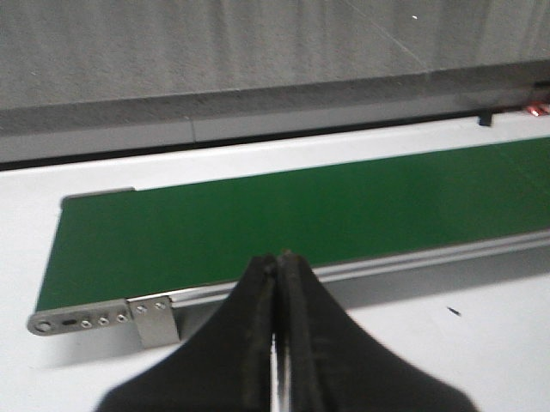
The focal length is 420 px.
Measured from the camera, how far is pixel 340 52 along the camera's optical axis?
65.6cm

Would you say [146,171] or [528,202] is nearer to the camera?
[528,202]

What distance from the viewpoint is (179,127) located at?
635 millimetres

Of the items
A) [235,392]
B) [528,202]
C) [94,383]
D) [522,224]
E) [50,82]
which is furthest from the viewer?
[50,82]

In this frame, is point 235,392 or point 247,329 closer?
point 235,392

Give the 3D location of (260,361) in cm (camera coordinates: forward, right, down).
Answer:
(7.3, -0.3, 3.0)

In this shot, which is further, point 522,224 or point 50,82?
point 50,82

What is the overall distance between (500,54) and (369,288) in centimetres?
49.0

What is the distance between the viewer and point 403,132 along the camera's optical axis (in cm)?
69.6

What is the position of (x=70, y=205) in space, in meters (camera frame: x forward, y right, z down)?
(0.453, -0.220, 0.020)

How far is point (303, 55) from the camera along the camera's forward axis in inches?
25.35

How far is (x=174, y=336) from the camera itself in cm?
39.4

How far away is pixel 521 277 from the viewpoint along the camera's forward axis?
46.0cm

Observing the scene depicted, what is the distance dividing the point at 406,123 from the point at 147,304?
20.98 inches

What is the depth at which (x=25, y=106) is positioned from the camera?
0.570 m

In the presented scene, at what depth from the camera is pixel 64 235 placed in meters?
0.418

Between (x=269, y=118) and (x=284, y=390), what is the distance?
0.577 meters

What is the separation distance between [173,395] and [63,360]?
39.9cm

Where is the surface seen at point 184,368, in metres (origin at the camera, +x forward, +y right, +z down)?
(0.065, -0.014, 0.028)

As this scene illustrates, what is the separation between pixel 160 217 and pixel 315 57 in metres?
0.362

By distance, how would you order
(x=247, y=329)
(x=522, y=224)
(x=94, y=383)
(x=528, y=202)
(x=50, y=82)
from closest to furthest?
(x=247, y=329)
(x=94, y=383)
(x=522, y=224)
(x=528, y=202)
(x=50, y=82)

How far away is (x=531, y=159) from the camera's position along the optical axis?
1.677 ft

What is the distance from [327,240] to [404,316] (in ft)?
0.362
